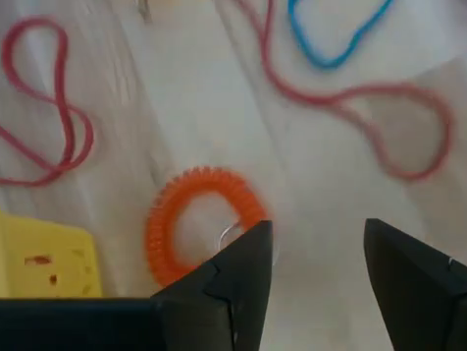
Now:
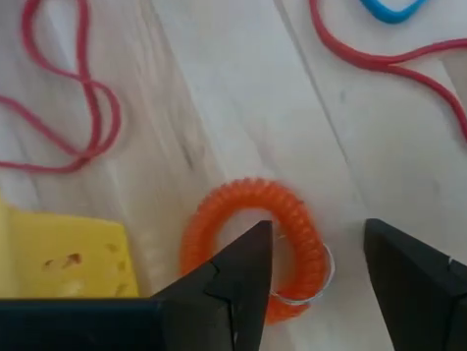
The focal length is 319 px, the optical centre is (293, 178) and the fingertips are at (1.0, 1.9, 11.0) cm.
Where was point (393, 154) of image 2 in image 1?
[326, 174]
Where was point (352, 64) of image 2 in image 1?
[294, 101]
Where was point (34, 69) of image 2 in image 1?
[12, 91]
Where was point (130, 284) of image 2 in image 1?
[95, 286]
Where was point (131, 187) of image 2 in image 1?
[100, 199]
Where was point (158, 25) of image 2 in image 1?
[130, 58]
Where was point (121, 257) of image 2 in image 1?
[88, 261]
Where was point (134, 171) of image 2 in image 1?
[104, 185]
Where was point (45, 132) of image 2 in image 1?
[20, 148]
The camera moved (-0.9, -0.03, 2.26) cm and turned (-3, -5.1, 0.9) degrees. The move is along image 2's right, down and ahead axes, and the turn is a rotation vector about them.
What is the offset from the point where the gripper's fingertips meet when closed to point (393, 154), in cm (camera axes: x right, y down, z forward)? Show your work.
Match in image 1: (326, 174)
Lens distortion: small
With the camera's turn undone = (326, 174) rotated by (3, 5.1, -0.9) degrees = (355, 156)
Disparity in x = 355 - 393 = -38 px
Pixels from centre = 355 - 293 = 62 px
Depth = (focal length * move right - pixels from centre * move ahead) / disparity = (319 * (-0.9) - 62 * 2.26) / (-38) = (-287.1 - 140.12) / (-38) = -427.22 / (-38) = 11.2 cm
Right of the camera = (x - centre x) * depth / focal length = (393 - 293) * 11.2 / 319 = 3.5 cm
Down from the camera = (y - centre y) * depth / focal length = (154 - 178) * 11.2 / 319 = -0.8 cm
Offset = (right, down, depth) - fingertips = (3.5, -0.8, 11.2) - (1.0, 1.9, 11.0) = (2.5, -2.7, 0.2) cm
Between the fingers? no
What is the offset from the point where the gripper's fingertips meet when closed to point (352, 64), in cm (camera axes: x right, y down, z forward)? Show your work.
Match in image 1: (294, 101)
Lens distortion: small
With the camera's turn undone = (294, 101) rotated by (3, 5.1, -0.9) degrees = (321, 82)
Disparity in x = 321 - 352 = -31 px
Pixels from centre = 321 - 293 = 28 px
Depth = (focal length * move right - pixels from centre * move ahead) / disparity = (319 * (-0.9) - 28 * 2.26) / (-31) = (-287.1 - 63.28) / (-31) = -350.38 / (-31) = 11.3 cm
Right of the camera = (x - centre x) * depth / focal length = (352 - 293) * 11.3 / 319 = 2.1 cm
Down from the camera = (y - centre y) * depth / focal length = (64 - 178) * 11.3 / 319 = -4.0 cm
Offset = (right, down, depth) - fingertips = (2.1, -4.0, 11.3) - (1.0, 1.9, 11.0) = (1.1, -5.9, 0.3) cm
Between the fingers? no
